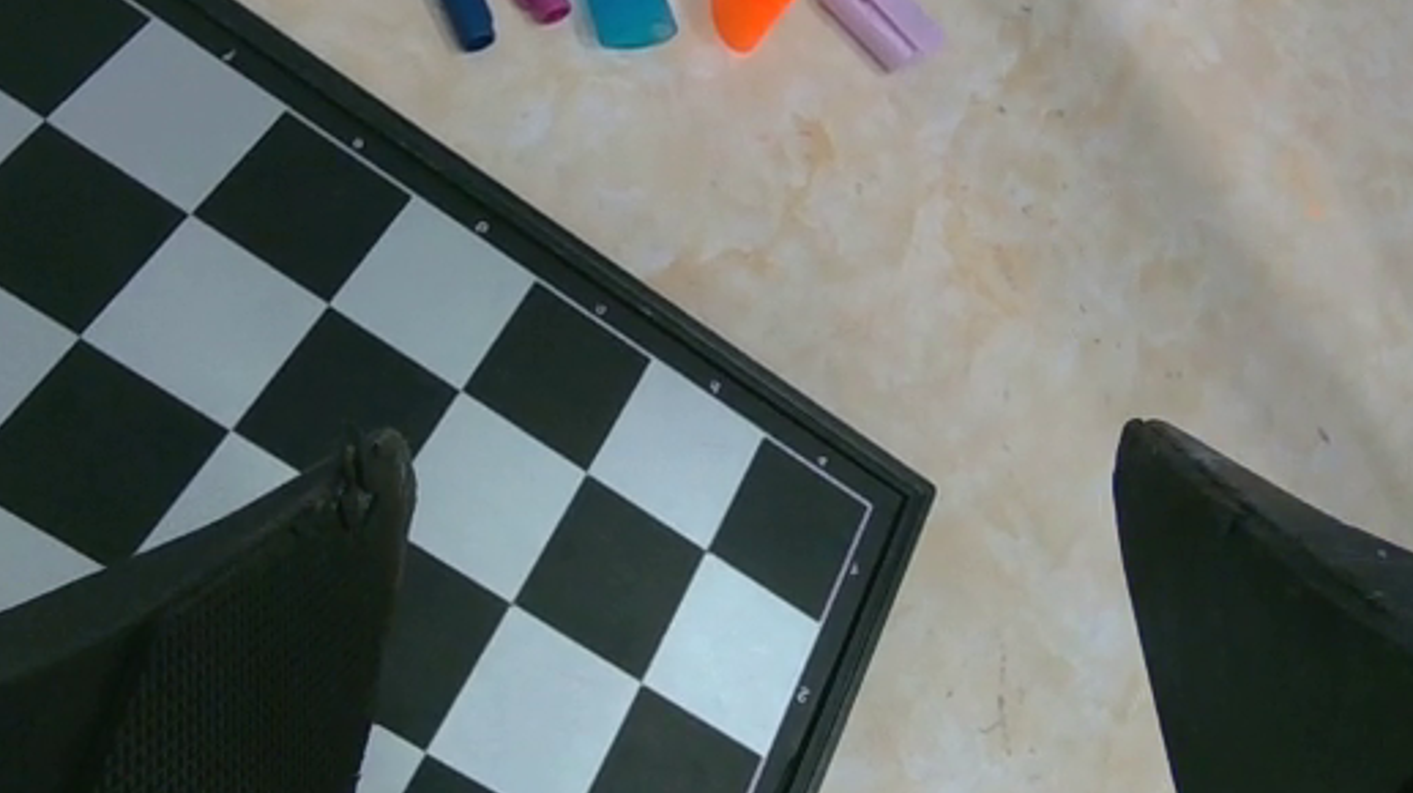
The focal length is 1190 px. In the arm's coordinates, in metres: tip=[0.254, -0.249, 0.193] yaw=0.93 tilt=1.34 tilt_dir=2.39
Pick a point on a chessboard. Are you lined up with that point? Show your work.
Chessboard: at (31, 250)
Going straight down, the gripper lands at: (497, 629)
Error right in the picture ≈ -0.107 m
Error up in the picture ≈ 0.067 m
Picture right, in the arm's axes = (cos(yaw), sin(yaw)) = (cos(0.93), sin(0.93)) = (0.598, 0.802)
Picture up, in the arm's axes = (-sin(yaw), cos(yaw)) = (-0.802, 0.598)
Move = error right × picture right + error up × picture up = -0.107 × (0.598, 0.802) + 0.067 × (-0.802, 0.598) = (-0.118, -0.046) m
New position = tip + move = (0.254, -0.249) + (-0.118, -0.046) = (0.136, -0.295) m
Length of the move = √((-0.118)² + (-0.046)²) = 0.127 m
Lined up (within 0.02 m)? 0.127 ≥ 0.02, so no
